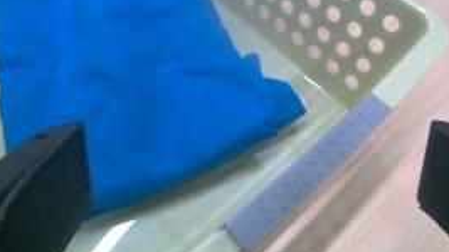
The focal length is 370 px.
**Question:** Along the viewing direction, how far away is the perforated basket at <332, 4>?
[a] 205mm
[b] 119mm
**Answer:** [a] 205mm

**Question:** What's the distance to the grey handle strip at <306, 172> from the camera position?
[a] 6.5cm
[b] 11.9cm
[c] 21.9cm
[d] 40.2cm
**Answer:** [b] 11.9cm

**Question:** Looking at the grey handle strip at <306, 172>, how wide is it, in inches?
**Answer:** 0.4in

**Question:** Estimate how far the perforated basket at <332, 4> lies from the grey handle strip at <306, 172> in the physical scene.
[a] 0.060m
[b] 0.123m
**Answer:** [b] 0.123m

